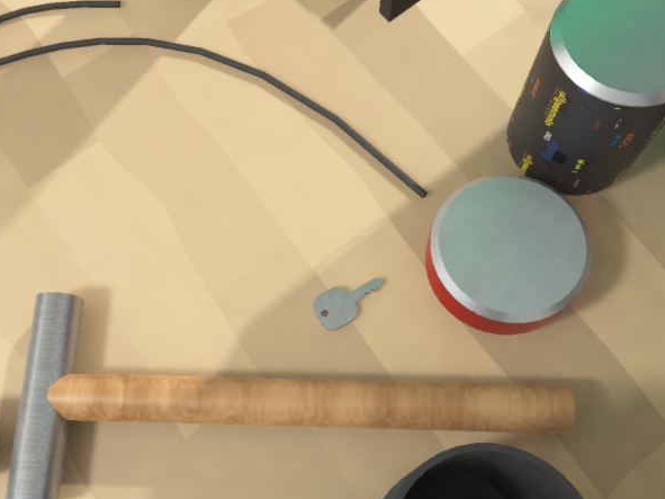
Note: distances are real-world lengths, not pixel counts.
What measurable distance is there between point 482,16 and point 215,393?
0.297 meters

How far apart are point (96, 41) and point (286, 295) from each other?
0.216 m

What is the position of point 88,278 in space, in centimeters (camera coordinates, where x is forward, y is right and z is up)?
(44.5, -14.4, -1.7)

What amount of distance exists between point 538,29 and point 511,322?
0.680 feet

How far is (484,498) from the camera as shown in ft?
1.312

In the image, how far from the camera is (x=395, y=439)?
41.4 centimetres

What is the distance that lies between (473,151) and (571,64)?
113 millimetres

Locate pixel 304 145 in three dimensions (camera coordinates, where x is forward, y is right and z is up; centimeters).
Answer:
(47.4, -1.8, 6.4)

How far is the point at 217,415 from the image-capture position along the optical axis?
397 millimetres

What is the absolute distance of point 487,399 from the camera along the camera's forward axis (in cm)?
39.6

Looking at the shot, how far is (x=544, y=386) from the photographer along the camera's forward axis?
403 millimetres

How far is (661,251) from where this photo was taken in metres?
0.449

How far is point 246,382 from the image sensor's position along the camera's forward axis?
15.82 inches

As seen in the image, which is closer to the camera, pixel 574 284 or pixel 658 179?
pixel 574 284

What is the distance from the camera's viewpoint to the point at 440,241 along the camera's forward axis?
1.360 ft
